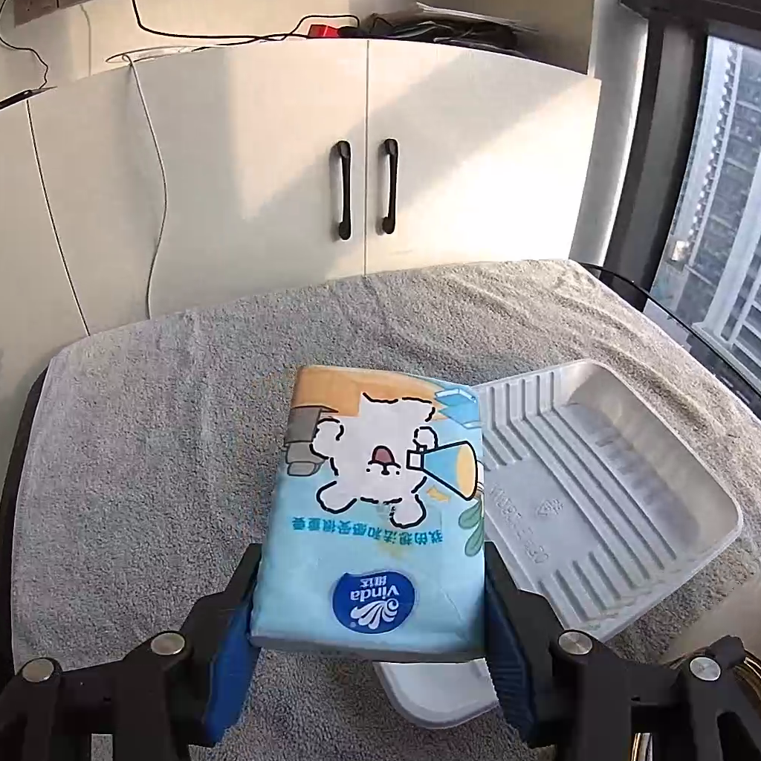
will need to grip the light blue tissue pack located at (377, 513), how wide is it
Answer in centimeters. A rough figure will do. around 5 centimeters
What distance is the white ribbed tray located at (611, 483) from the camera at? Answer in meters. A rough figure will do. around 0.30 meters
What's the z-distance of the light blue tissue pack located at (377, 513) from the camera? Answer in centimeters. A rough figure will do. around 10 centimeters
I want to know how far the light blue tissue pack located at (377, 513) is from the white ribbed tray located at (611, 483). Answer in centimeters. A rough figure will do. around 27 centimeters
